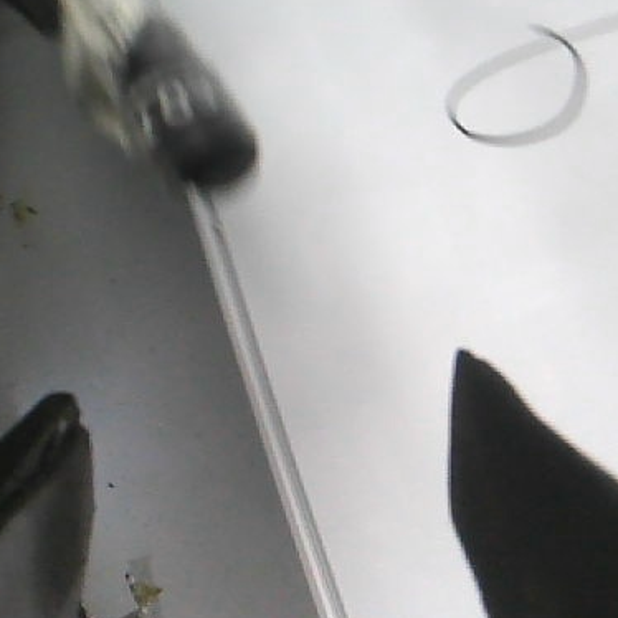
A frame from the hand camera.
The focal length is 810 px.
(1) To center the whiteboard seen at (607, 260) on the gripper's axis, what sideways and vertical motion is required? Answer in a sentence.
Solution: Shift 5.0 inches to the right and 2.0 inches down.
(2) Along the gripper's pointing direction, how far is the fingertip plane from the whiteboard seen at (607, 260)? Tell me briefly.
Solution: Roughly 7.5 inches ahead of the tips.
